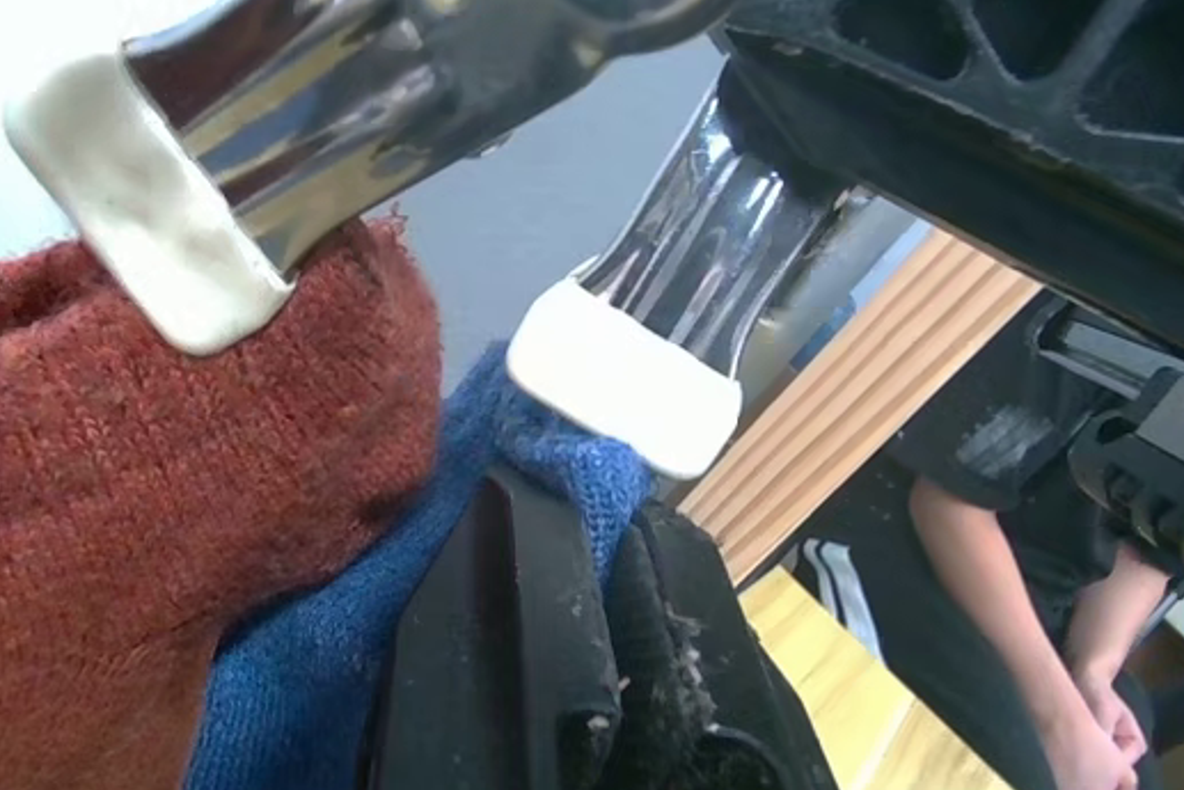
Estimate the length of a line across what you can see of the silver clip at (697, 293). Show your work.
Real size ~ 3.0 cm
Endpoints: (586, 428), (790, 181)
Size in the image = sqrt((790 - 586)**2 + (428 - 181)**2) = 320 px
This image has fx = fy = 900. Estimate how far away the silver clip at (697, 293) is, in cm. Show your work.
Depth = focal length * real size / size in the image = 900 * 3.0 / 320 = 8.4 cm
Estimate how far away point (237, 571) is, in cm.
8.2
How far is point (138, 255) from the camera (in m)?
0.063
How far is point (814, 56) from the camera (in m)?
0.068
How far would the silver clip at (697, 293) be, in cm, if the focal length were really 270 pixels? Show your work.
Depth = focal length * real size / size in the image = 270 * 3.0 / 320 = 2.5 cm
